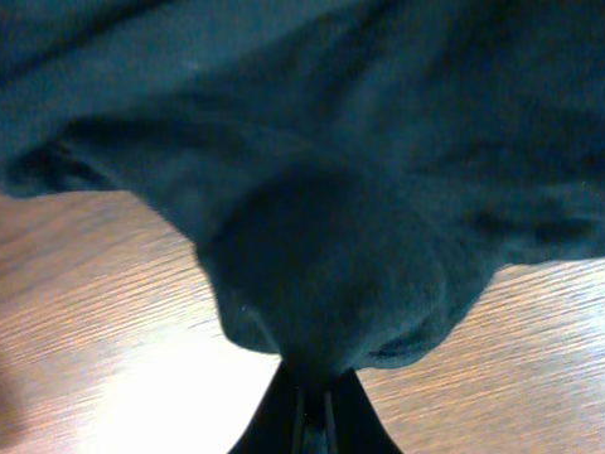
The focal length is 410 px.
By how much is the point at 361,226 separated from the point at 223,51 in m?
0.076

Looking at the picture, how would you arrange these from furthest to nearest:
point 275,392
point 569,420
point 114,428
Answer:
point 114,428 > point 569,420 > point 275,392

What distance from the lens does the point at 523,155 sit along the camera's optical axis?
0.135 metres

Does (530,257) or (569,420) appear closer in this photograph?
(530,257)

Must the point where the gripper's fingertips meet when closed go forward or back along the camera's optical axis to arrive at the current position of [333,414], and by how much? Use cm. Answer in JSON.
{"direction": "back", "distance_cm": 3.0}

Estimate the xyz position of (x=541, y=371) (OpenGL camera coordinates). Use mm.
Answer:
(95, -58, -158)

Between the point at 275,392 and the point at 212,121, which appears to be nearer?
the point at 275,392

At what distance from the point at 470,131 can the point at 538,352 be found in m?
0.091

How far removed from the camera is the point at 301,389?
0.245 feet

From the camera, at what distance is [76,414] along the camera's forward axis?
0.194m

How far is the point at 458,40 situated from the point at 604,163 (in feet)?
0.209

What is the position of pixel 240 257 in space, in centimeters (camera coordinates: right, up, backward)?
(-2.3, -1.1, -15.3)

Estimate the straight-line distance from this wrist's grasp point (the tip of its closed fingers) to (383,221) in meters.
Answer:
0.070

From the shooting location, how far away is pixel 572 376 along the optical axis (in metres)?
0.157

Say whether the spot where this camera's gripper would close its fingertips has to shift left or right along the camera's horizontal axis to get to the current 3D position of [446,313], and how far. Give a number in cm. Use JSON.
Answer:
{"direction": "right", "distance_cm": 5.1}

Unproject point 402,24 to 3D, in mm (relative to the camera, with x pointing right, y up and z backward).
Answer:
(32, 65, -129)

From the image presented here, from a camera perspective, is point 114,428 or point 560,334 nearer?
point 560,334

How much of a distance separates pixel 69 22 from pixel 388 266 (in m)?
0.137

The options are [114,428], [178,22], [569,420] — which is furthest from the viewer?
[114,428]

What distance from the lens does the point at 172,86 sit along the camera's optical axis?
0.472ft

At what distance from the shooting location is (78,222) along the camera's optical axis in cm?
16.6

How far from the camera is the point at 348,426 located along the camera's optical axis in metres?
0.061

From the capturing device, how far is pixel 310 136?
0.145 m

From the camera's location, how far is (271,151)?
0.148 metres

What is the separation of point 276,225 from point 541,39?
0.348 ft

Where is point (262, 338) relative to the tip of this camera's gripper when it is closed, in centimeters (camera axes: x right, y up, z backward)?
(-1.9, -1.0, -6.6)

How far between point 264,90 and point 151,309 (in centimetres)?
10.0
